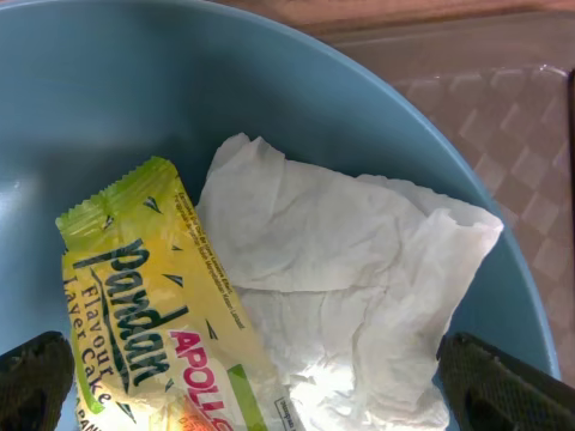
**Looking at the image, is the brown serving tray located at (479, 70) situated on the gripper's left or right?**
Right.

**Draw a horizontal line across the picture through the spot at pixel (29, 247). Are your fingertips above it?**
No.

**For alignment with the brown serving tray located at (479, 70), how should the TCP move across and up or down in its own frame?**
3.5 in right, 2.3 in up.

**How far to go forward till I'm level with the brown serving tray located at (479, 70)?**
About 3.5 in.

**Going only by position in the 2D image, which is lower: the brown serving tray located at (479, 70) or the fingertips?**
The fingertips.

